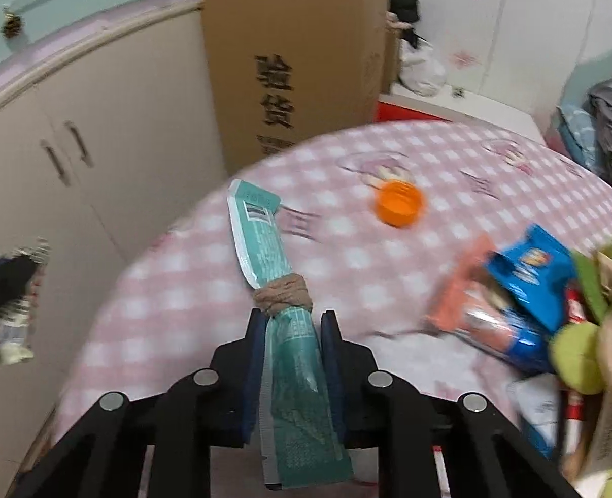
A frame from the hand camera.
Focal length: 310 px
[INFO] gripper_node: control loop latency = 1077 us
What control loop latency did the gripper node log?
1077 us
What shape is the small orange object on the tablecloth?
Round
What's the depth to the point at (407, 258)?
Approximately 164 millimeters.
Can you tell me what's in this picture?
A black gripper is around a long teal sachet with a brown band, over a pink checked tablecloth with an orange cap and a pile of colourful packets, and a cardboard box stands behind.
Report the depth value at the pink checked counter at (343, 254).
Approximately 166 millimeters.
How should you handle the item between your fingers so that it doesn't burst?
Grip gently, without squeezing hard
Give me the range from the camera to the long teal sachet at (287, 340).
Approximately 112 millimeters.
